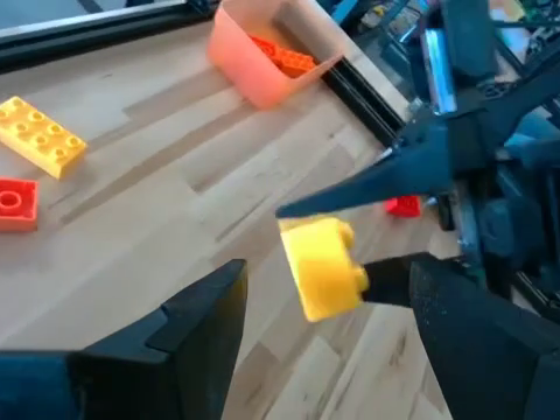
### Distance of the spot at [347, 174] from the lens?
About 52.1cm.

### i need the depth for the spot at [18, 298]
About 26.6cm.

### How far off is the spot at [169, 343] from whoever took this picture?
About 6.2cm.

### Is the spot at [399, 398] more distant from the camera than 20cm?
Yes.

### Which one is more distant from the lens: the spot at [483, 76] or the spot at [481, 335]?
The spot at [483, 76].

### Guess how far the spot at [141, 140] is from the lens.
About 37.6cm.

